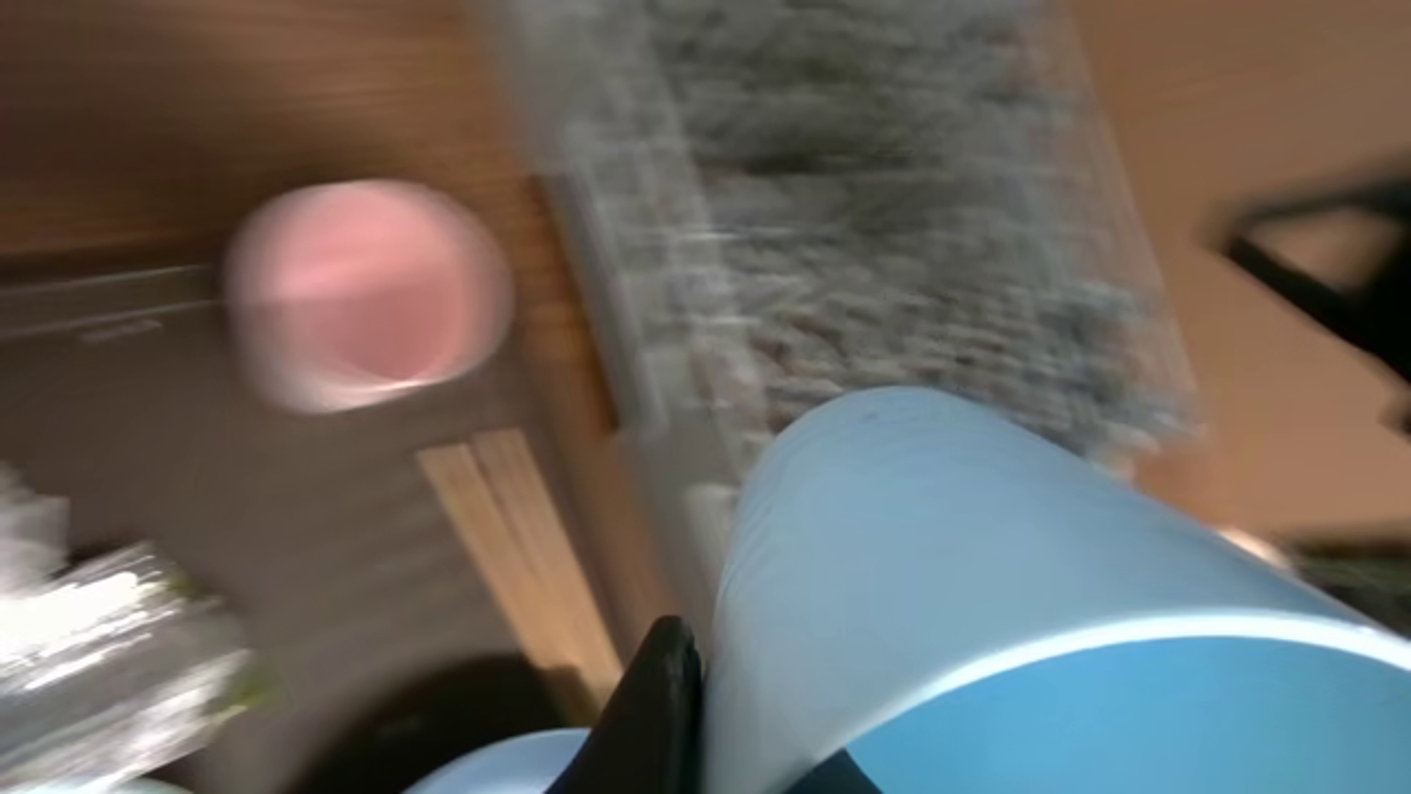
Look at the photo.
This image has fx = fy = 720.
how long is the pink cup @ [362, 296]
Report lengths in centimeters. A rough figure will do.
13 centimeters
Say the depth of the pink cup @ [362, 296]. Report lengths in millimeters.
260 millimeters
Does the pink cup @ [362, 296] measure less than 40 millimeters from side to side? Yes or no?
no
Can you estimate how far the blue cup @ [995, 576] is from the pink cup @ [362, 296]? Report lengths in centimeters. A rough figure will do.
26 centimeters
